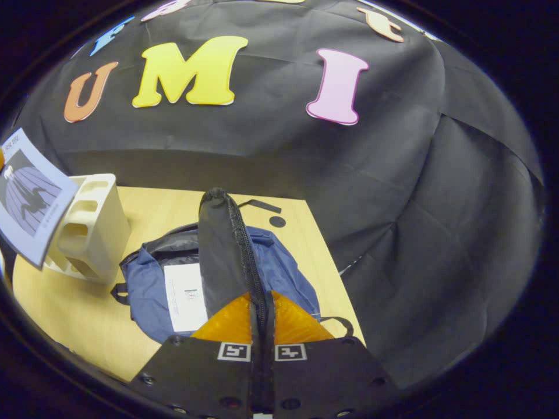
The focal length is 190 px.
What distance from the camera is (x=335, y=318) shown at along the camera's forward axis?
37.5 cm

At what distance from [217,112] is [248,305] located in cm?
58.3

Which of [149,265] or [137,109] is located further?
[137,109]

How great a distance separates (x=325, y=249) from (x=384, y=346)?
0.764 metres

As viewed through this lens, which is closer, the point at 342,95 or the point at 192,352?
the point at 192,352

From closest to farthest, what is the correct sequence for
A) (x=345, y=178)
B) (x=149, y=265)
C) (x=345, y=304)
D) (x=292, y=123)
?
(x=149, y=265)
(x=345, y=304)
(x=292, y=123)
(x=345, y=178)

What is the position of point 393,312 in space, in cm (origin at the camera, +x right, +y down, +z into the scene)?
(56.8, 52.9, 66.4)

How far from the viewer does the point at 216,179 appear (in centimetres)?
65.6

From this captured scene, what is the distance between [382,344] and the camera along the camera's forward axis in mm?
643

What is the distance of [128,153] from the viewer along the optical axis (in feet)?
1.670

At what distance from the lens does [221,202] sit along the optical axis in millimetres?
184

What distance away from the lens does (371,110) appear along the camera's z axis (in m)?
0.506

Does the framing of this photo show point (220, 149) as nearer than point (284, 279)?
No

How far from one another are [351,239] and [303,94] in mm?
718

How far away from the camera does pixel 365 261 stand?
90.0cm

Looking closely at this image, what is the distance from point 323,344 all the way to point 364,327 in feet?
3.560

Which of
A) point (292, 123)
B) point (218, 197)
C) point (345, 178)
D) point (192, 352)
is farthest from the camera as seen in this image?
point (345, 178)

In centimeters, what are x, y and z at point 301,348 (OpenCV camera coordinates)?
(1.2, 6.6, 6.1)

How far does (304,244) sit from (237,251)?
0.456 metres

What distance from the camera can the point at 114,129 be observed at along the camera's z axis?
0.441 metres

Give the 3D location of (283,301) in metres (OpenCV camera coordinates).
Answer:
(0.004, 0.072, 0.119)

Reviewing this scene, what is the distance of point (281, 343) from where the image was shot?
0.070 metres

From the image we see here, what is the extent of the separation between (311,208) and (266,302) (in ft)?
2.276
